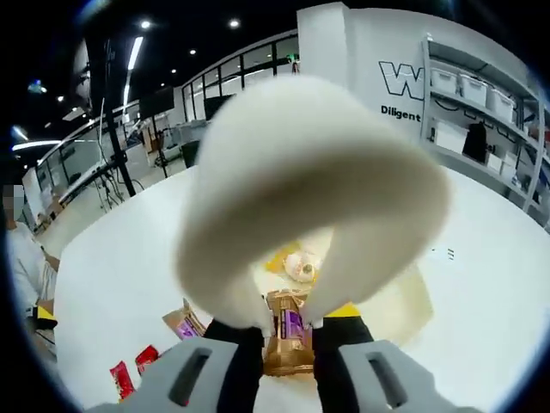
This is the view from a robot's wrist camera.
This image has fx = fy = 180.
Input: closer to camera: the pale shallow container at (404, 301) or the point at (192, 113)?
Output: the pale shallow container at (404, 301)
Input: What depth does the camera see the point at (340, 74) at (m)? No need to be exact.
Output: about 1.64 metres
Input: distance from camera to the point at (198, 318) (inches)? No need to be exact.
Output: about 5 inches
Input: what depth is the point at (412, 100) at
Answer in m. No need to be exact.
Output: about 1.45 metres
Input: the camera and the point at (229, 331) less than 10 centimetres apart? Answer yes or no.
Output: yes
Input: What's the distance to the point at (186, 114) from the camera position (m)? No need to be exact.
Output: about 4.31 metres
